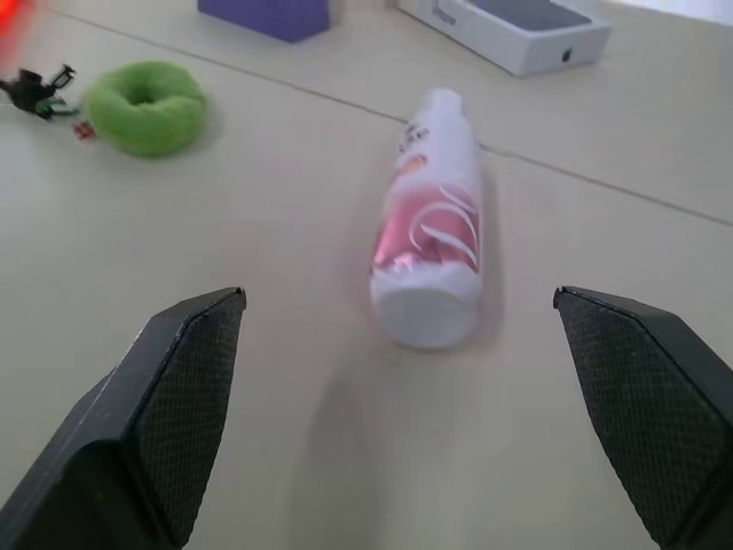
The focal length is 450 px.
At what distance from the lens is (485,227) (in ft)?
0.688

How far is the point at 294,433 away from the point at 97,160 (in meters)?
0.180

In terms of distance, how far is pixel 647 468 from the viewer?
0.069 m

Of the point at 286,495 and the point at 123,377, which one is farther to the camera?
the point at 286,495

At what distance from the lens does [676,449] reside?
0.063m

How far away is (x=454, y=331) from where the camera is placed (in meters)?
0.146

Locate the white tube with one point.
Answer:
(430, 245)

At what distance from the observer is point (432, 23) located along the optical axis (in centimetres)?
38.7

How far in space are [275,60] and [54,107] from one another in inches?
5.96

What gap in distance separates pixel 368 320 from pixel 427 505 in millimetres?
66

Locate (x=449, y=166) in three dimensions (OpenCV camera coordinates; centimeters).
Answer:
(3.4, -4.2, 17.7)

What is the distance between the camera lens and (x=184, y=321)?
0.072m

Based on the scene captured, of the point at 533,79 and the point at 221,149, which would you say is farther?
the point at 533,79

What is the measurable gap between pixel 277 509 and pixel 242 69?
11.81 inches

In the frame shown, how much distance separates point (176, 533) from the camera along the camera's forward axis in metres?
0.063

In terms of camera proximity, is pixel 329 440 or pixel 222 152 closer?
pixel 329 440

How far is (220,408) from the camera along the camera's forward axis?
0.081 meters

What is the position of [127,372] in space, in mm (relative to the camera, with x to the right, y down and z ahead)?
(-33, 14, 62)
